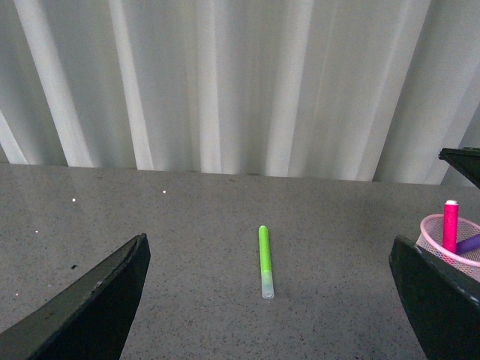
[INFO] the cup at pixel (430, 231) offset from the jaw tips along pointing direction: 22.9 centimeters
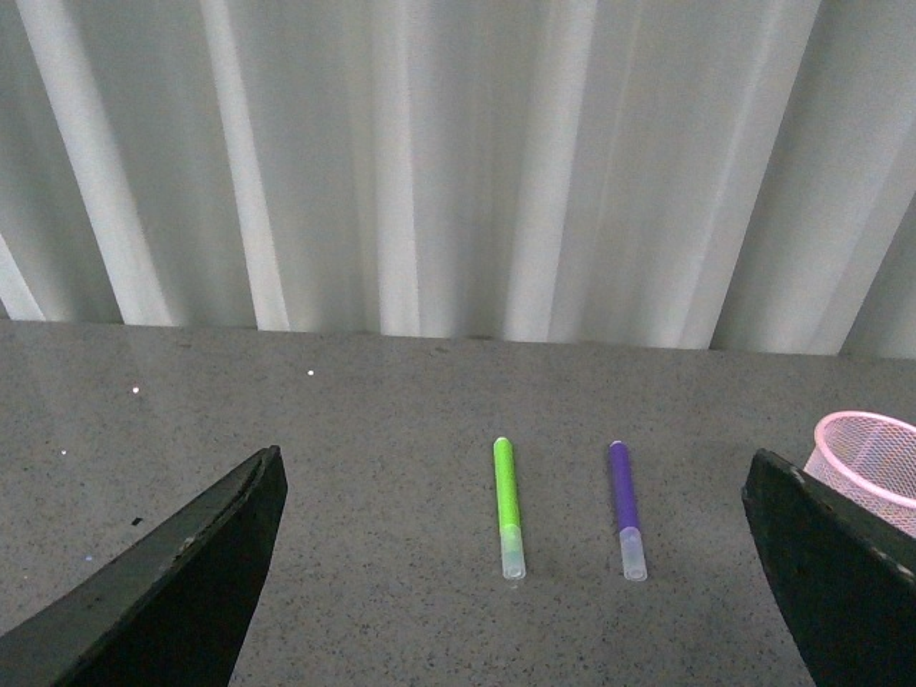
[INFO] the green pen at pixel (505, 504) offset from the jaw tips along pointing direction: 24.4 centimeters
